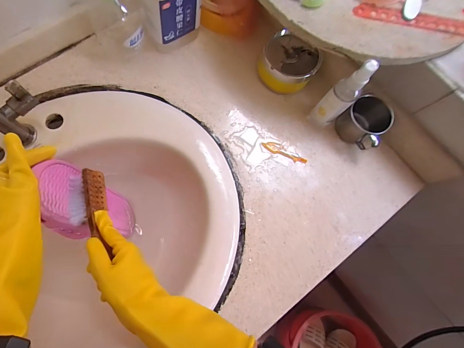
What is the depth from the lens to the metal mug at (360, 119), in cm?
44.5
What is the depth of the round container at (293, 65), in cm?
47.5
